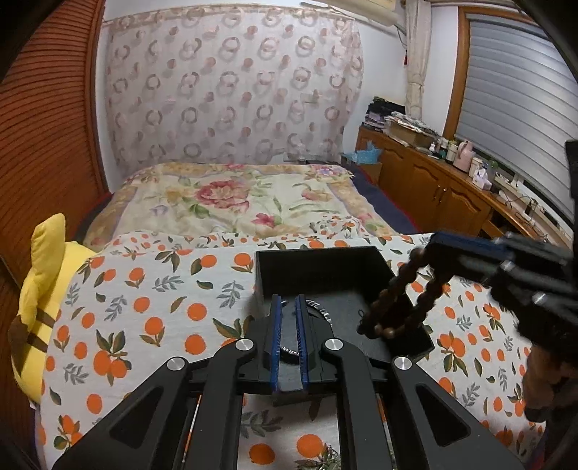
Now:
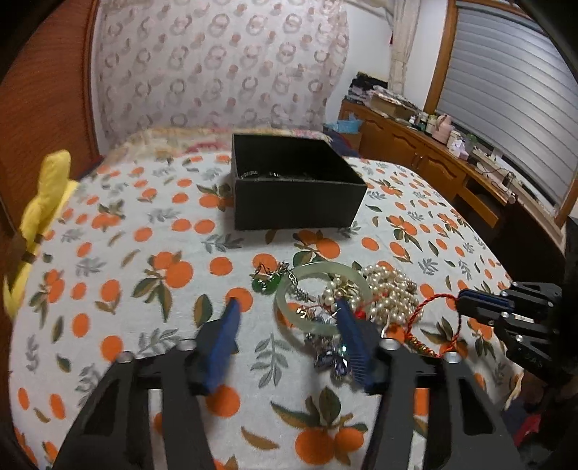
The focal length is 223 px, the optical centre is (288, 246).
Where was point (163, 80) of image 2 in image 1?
[174, 108]
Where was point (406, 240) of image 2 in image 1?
[455, 369]
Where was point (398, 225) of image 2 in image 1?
[448, 348]
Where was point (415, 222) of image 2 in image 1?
[463, 333]
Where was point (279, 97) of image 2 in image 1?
[294, 126]
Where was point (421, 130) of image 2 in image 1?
[442, 158]
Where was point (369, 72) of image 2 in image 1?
[385, 96]
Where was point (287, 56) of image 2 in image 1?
[301, 82]
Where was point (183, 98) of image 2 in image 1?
[196, 128]
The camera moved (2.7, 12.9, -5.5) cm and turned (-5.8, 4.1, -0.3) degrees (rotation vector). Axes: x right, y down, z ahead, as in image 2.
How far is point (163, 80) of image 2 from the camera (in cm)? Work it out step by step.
Same point in image 1: (174, 108)
Lens distortion: too large to triangulate
Depth by eye ≈ 126.8 cm
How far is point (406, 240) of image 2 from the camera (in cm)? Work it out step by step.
Same point in image 1: (455, 369)
Lens distortion: too large to triangulate
Depth by eye ≈ 25.2 cm
